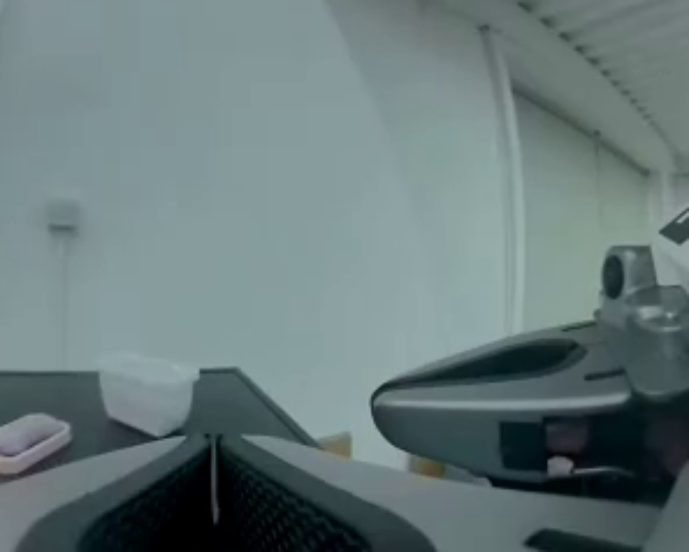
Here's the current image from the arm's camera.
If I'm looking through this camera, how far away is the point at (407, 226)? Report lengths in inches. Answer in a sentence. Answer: Along the camera's viewing axis, the point at (407, 226) is 57.6 inches out.
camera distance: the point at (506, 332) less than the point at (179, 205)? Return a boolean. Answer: false
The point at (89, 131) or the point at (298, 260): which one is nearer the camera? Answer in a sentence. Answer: The nearer to the camera, of the point at (89, 131) and the point at (298, 260), is the point at (89, 131).
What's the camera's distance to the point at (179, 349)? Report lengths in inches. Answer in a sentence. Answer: The distance between the lens and the point at (179, 349) is 38.5 inches.
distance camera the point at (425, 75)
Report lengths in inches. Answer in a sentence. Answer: The photo places the point at (425, 75) at a depth of 61.0 inches.
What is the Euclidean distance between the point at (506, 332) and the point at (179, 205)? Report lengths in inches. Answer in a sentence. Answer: Measured in 3D, the distance from the point at (506, 332) to the point at (179, 205) is 67.4 inches.
